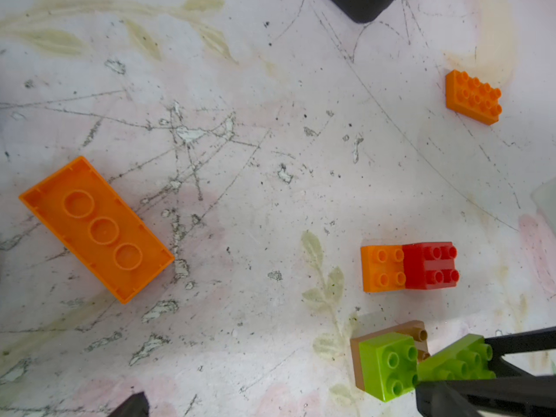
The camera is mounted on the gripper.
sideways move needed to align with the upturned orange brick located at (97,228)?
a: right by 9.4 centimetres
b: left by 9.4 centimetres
b
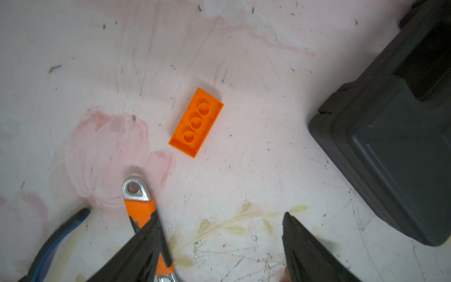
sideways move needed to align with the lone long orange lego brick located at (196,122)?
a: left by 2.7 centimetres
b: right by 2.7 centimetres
a
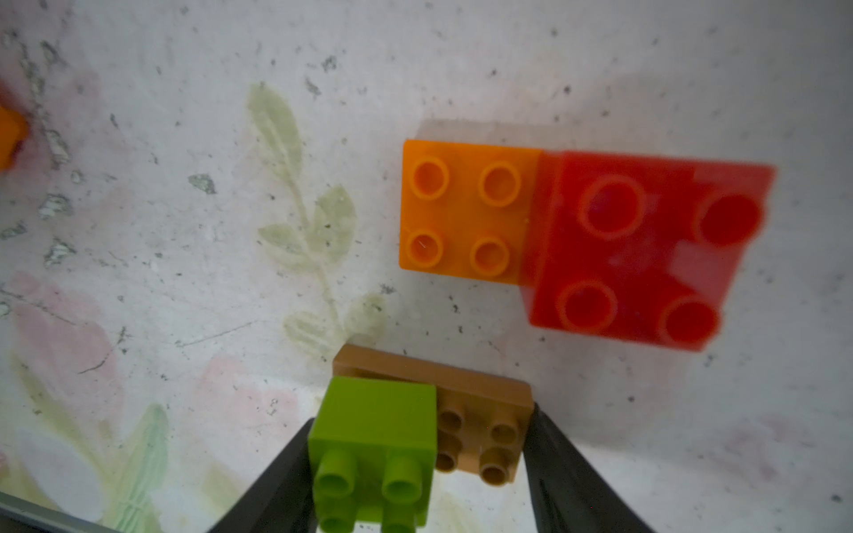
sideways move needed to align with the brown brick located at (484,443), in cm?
right by 1.9 centimetres
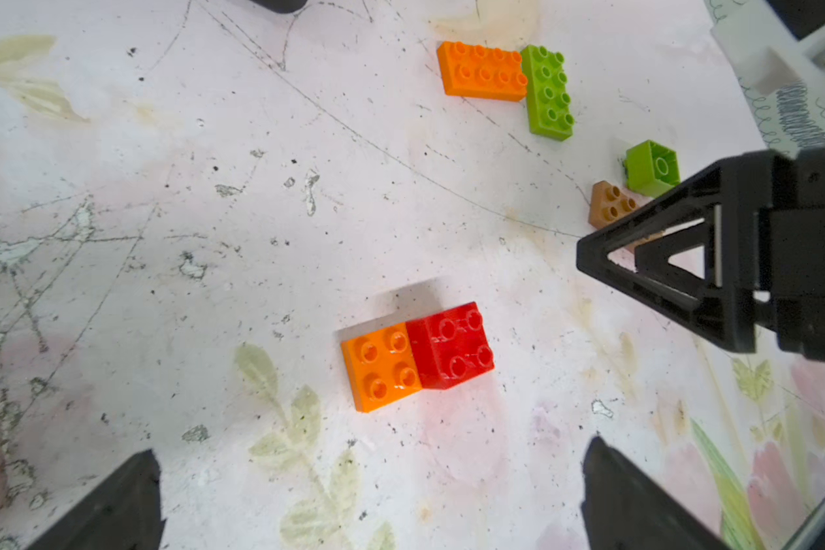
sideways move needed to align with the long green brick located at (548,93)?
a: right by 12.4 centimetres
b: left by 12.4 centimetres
a
